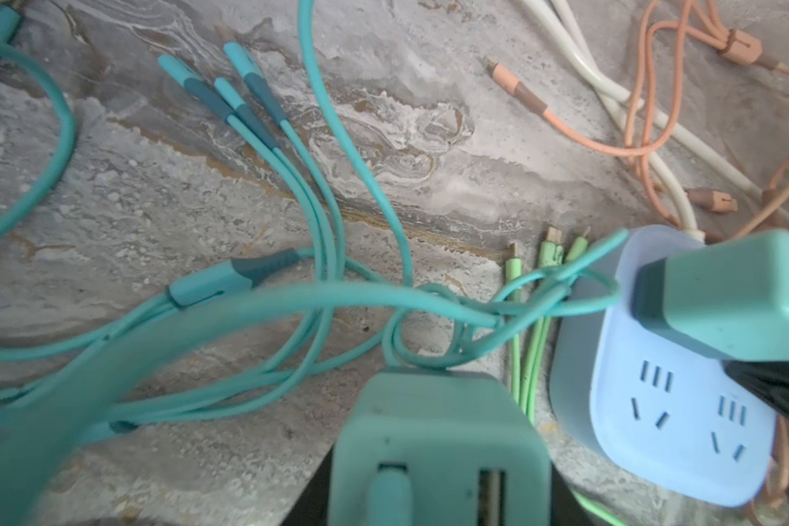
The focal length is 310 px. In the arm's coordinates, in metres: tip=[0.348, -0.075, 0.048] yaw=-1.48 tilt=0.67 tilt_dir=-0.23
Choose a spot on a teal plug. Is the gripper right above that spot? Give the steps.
Teal plug: pixel (439, 451)
Going straight down, the gripper lands at: (431, 435)
Error right in the picture ≈ -0.008 m (measured in the arm's xy plane; from this camera angle, the point appears right of the landing spot)
Error up in the picture ≈ 0.012 m (measured in the arm's xy plane; from this camera angle, the point appears below the landing spot)
Picture right, in the arm's axes = (cos(yaw), sin(yaw)) = (cos(-1.48), sin(-1.48)) = (0.091, -0.996)
Picture up, in the arm's axes = (-sin(yaw), cos(yaw)) = (0.996, 0.091)
Move = error right · picture right + error up · picture up = -0.008 · (0.091, -0.996) + 0.012 · (0.996, 0.091) = (0.011, 0.009) m
Target = tip + move = (0.348, -0.075) + (0.011, 0.009) = (0.359, -0.066) m
Length of the move = √(0.011² + 0.009²) = 0.014 m
Lined up (within 0.02 m)? 0.014 < 0.02, so yes
